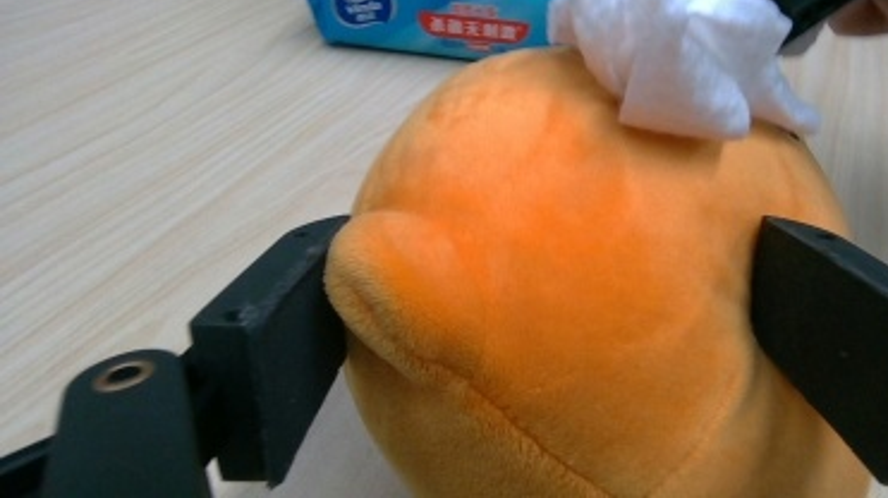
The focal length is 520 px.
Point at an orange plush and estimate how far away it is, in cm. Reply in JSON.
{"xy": [561, 372], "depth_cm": 7.2}
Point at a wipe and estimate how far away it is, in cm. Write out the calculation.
Location: (673, 29)
Endpoints: (551, 31), (788, 31)
Span in the image = 788 - 551 = 237 px
Physical span ≈ 4.0 cm
Depth = focal length * physical span / span in the image = 520 * 4.0 / 237 = 8.8 cm
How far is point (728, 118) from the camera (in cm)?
9.0
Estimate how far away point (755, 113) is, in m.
0.087
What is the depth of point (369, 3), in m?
0.280
